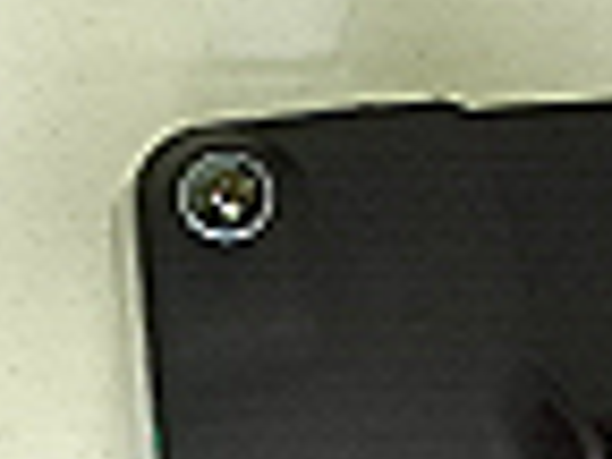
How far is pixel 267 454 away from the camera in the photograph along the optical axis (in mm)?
438

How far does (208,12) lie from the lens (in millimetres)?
807

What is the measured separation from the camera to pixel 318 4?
2.704ft

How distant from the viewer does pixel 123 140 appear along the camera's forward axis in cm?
76.8

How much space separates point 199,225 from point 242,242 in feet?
0.084

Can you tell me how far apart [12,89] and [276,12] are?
0.842 ft

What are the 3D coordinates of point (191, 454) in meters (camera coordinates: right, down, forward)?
(-0.059, 0.121, 0.439)

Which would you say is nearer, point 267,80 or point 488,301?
point 488,301

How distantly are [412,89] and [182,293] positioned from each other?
1.441 ft

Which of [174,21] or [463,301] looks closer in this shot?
[463,301]

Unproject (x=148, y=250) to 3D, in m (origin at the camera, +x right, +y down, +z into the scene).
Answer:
(-0.086, 0.012, 0.464)

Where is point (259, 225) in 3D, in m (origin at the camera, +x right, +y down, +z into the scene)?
(-0.025, -0.003, 0.466)

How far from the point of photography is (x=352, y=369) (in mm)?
450

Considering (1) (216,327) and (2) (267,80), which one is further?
(2) (267,80)

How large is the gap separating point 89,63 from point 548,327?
514 millimetres

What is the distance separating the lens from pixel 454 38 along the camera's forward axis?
0.835 meters

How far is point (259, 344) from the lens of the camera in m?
0.454

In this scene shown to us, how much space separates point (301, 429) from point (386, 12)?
1.738 ft

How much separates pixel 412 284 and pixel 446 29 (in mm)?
460

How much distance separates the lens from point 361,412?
0.443m

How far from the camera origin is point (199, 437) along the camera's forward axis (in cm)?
44.1
